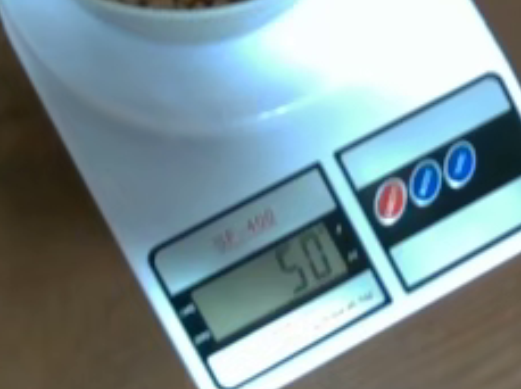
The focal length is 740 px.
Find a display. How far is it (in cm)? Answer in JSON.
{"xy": [290, 271], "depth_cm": 25.5}
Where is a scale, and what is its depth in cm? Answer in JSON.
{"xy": [301, 130], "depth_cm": 25.6}
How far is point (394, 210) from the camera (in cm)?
26.0
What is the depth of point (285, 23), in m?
0.24
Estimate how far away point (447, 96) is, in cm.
26.3
